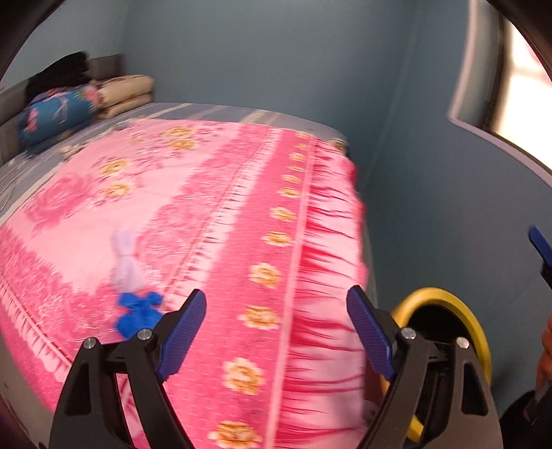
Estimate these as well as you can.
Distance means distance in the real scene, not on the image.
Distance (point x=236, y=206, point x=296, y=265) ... 19.7 cm
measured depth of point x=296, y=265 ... 37.5 cm
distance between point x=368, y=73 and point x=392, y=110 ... 33.1 cm
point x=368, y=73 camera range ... 108.6 cm
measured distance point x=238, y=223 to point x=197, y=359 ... 27.8 cm
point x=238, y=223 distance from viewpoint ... 43.3 cm
